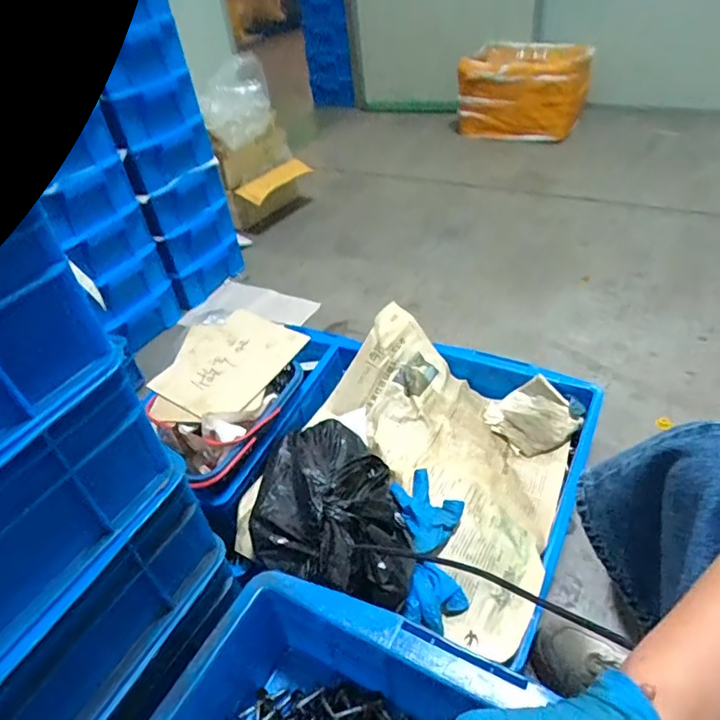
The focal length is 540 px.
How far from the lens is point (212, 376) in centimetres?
79.8

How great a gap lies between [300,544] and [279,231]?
1081mm

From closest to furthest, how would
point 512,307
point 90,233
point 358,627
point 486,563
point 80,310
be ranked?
point 80,310
point 358,627
point 486,563
point 90,233
point 512,307

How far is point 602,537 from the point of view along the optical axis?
0.51 metres

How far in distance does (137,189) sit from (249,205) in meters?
0.46

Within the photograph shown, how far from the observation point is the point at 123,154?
1092 millimetres

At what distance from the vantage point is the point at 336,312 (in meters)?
1.34

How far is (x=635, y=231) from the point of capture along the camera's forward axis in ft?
4.78

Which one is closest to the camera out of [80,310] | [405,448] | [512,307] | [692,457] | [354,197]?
[80,310]

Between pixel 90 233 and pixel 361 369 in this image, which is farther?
pixel 90 233

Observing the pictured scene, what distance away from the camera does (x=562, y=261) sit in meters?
1.40

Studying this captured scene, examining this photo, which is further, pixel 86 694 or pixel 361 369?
pixel 361 369

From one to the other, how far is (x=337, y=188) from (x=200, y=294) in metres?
0.57

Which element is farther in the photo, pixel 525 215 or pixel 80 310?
pixel 525 215

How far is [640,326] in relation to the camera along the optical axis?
113.5cm

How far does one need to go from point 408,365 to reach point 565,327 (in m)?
0.42

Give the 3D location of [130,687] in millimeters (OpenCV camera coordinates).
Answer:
(-176, 250, 410)

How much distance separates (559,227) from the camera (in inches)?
58.39

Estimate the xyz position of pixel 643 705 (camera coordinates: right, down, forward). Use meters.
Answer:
(0.120, 0.147, 0.227)

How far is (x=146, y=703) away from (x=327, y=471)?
283mm

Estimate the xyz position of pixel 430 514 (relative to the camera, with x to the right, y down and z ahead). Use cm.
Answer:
(8.8, 19.1, 66.4)

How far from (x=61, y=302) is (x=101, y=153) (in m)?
0.89

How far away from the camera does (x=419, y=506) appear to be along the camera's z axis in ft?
2.25
